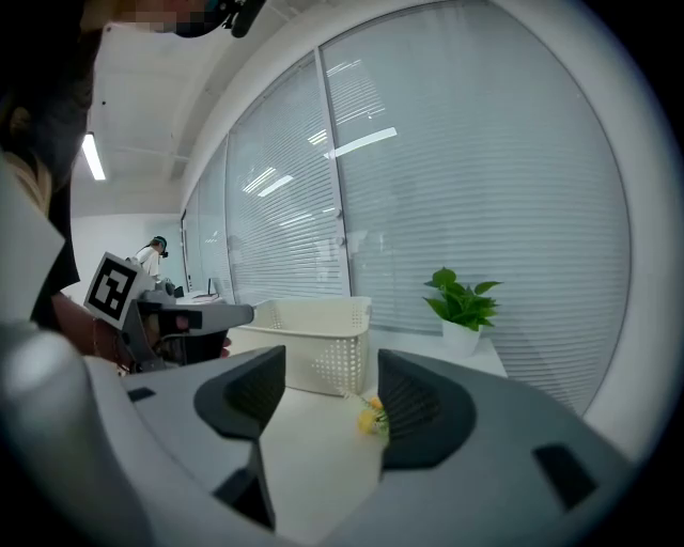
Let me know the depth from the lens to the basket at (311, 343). 26.0 cm.
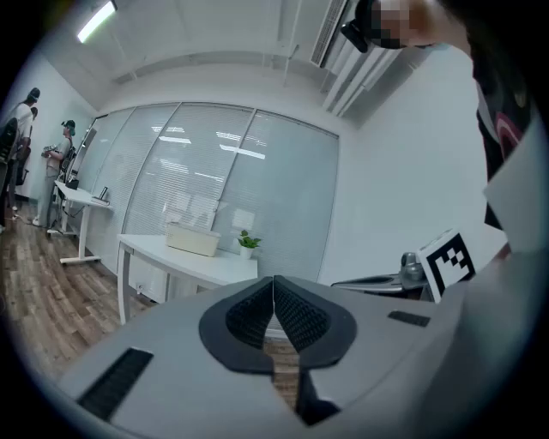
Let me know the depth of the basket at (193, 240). 72.8 cm.
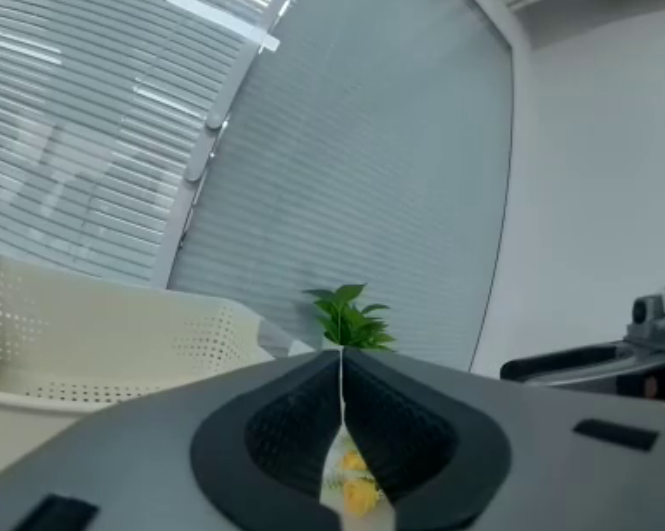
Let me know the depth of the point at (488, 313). 97.5 cm.
